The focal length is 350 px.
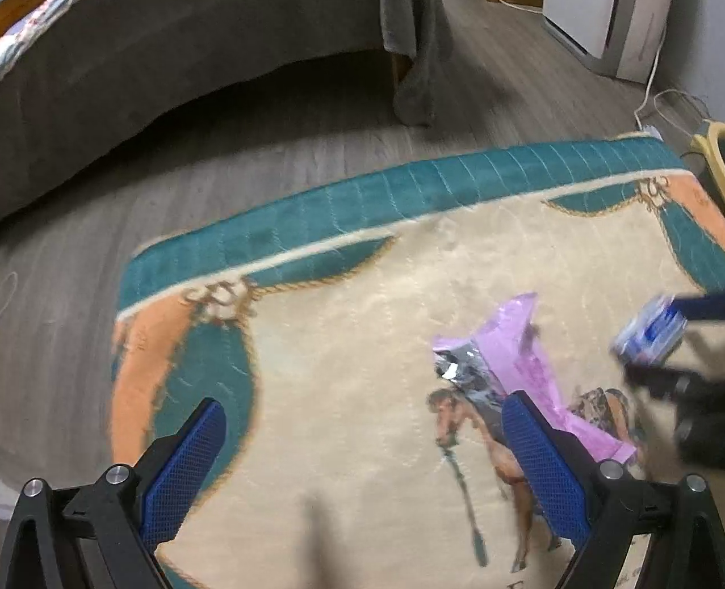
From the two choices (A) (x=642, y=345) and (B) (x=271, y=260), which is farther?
(B) (x=271, y=260)

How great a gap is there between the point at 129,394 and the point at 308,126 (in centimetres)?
61.6

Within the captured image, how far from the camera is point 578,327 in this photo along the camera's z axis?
17.3 cm

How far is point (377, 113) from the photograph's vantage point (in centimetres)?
63.8

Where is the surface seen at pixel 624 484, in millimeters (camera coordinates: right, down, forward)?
(61, 44, 55)

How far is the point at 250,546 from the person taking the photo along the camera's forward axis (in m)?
0.143

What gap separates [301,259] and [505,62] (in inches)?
34.42

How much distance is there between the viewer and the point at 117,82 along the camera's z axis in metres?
0.490

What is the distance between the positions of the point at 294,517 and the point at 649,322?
0.223 meters

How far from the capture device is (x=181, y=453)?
78mm

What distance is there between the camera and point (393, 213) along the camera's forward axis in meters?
0.212

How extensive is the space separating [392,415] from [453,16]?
1295 millimetres

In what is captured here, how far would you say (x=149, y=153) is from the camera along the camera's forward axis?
716mm

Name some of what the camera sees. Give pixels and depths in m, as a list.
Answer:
- grey bed (150, 58): 0.467 m
- purple wrapper (502, 359): 0.151 m

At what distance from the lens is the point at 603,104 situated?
0.610 meters

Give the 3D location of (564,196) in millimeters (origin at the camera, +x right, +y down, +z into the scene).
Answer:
(138, -68, 204)

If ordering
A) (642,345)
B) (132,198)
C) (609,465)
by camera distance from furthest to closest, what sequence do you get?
(132,198), (642,345), (609,465)
